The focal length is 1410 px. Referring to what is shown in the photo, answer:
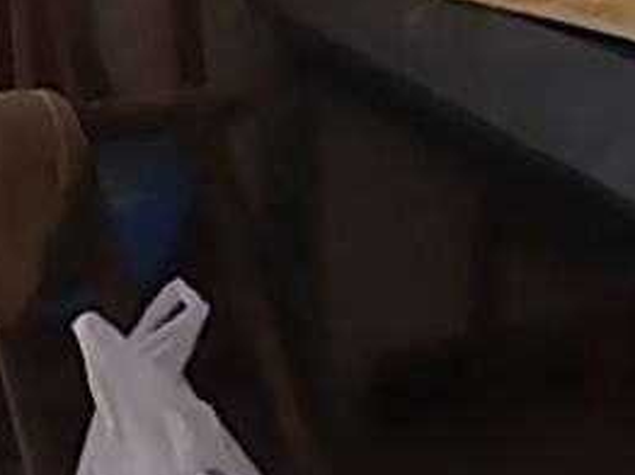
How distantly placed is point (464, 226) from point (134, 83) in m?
0.42

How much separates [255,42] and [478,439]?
1.887ft

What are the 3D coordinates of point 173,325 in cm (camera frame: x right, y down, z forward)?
(-10.4, 6.5, 104.9)

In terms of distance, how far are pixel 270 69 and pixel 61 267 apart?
0.56m

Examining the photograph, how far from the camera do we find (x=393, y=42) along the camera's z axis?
1171 millimetres

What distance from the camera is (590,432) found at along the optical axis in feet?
5.56

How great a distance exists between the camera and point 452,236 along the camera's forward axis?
5.570ft

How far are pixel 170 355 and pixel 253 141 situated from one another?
0.61 meters

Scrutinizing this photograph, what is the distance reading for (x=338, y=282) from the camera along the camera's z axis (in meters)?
1.77

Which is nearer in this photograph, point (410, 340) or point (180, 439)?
point (180, 439)

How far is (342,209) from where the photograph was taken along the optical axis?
1.71m

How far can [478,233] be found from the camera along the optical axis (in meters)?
1.70

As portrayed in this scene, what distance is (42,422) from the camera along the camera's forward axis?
115.8 centimetres

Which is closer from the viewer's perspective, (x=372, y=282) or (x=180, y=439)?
(x=180, y=439)

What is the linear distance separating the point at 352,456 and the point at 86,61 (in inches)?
23.89

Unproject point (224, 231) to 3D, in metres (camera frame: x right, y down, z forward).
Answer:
(-0.084, -0.005, 1.322)

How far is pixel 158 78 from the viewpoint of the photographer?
5.573ft

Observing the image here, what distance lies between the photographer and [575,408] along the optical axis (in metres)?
1.72

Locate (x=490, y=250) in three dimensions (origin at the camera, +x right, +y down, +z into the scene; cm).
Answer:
(20.8, 1.6, 169.6)

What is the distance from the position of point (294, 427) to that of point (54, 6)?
2.177 feet
